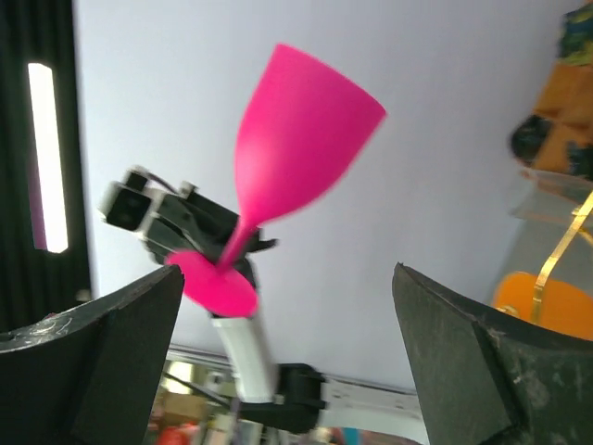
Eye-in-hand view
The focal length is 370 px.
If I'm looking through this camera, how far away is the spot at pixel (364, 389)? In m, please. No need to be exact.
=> Looking through the camera, the spot at pixel (364, 389) is about 0.61 m away.
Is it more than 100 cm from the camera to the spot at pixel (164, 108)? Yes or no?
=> No.
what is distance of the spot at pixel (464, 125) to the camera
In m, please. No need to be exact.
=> Along the camera's viewing axis, the spot at pixel (464, 125) is 0.70 m out.
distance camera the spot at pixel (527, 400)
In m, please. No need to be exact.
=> The depth of the spot at pixel (527, 400) is 0.06 m.
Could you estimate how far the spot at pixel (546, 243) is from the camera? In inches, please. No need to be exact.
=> In camera coordinates, the spot at pixel (546, 243) has a depth of 26 in.
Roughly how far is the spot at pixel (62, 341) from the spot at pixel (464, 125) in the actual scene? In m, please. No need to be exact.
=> The vector from the spot at pixel (62, 341) to the spot at pixel (464, 125) has a length of 0.77 m.
